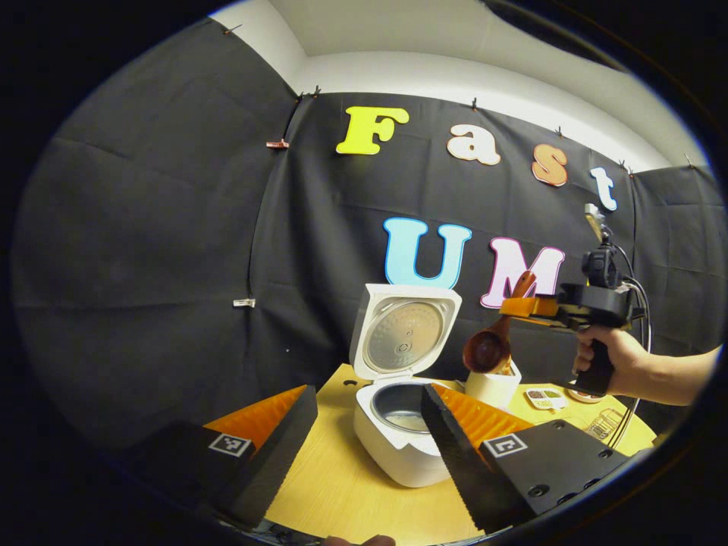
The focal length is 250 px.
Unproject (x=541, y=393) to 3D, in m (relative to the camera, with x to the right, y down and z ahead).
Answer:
(0.659, 0.503, 0.612)

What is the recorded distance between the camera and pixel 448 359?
87.2cm

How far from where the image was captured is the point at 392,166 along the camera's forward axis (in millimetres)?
877

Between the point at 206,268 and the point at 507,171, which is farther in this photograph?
the point at 507,171

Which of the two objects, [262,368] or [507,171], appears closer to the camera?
[507,171]

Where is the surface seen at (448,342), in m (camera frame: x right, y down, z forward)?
(0.330, 0.307, 0.871)

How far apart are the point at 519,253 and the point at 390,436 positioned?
85.4cm

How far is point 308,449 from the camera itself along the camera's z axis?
14.66 inches

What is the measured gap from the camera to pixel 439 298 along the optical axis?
49.6 cm

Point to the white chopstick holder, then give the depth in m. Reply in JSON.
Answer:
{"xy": [495, 388], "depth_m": 0.539}

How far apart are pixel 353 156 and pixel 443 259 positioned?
593 mm

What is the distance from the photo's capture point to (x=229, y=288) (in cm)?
79.9

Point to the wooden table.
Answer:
(334, 493)

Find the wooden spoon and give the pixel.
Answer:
(488, 349)

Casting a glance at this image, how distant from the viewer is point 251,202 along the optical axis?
84.1 centimetres

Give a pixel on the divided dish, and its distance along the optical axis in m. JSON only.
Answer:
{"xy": [545, 396], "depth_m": 0.577}

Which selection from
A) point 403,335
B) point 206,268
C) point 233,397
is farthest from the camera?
point 233,397

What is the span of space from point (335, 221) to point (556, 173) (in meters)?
1.043

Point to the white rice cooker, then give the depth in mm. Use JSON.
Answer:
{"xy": [401, 447], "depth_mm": 289}

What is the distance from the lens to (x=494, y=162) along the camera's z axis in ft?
2.711

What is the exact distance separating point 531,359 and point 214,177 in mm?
1427

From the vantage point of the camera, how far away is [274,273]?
0.931 metres
